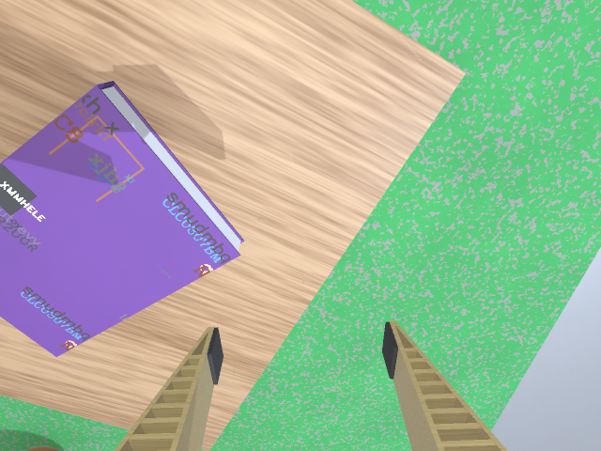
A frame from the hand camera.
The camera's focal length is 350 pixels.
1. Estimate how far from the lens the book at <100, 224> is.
Around 0.233m.
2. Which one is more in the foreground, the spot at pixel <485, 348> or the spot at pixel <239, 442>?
The spot at pixel <485, 348>.
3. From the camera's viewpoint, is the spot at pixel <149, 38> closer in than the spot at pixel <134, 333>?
Yes.
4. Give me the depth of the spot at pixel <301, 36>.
Around 0.198m.
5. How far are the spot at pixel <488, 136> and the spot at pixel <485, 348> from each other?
Around 0.200m.
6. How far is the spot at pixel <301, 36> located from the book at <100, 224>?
Around 0.176m.
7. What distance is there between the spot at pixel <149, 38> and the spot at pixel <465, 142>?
Around 0.204m.
